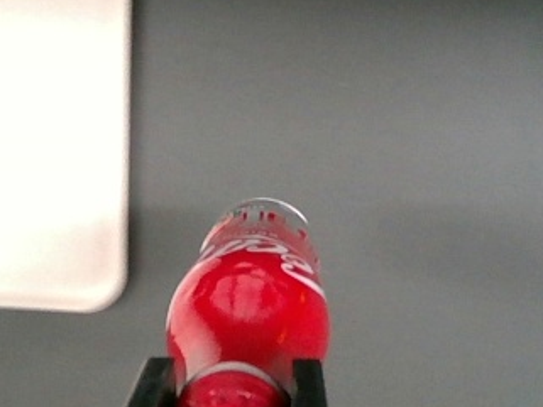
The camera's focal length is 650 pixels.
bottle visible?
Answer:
Yes
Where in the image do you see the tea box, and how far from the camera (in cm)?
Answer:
I don't see any tea box in this image.
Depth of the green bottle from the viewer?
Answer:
The camera can't see the green bottle from here.
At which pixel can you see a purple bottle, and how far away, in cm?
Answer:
This image doesn't seem to have a purple bottle in it.
